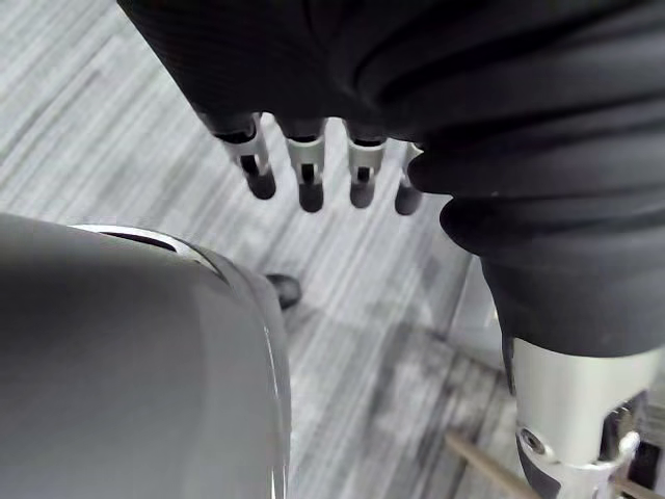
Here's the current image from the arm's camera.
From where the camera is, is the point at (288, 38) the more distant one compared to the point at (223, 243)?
no

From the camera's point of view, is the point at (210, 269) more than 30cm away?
no

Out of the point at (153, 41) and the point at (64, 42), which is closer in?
point at (153, 41)

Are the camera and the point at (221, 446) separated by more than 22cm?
no

